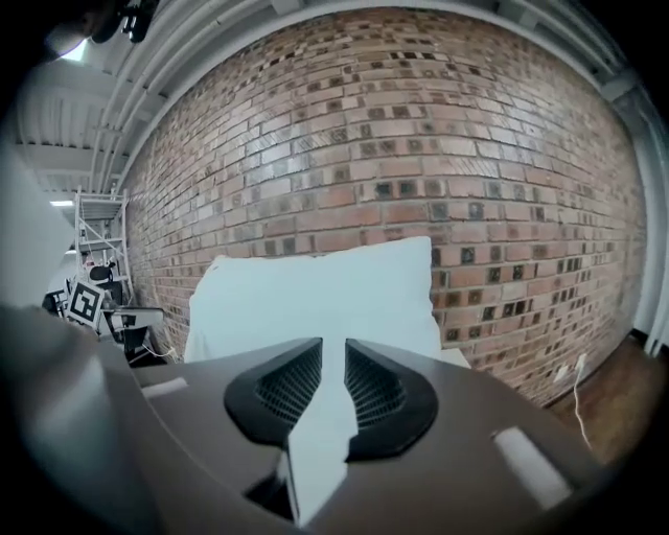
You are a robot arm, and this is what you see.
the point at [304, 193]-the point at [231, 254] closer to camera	the point at [304, 193]
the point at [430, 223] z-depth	0.364 m
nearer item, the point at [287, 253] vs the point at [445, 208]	the point at [445, 208]
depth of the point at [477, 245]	0.340 m
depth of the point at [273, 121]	0.411 m
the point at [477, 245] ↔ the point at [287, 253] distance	0.541 m
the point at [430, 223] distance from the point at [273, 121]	0.594 m
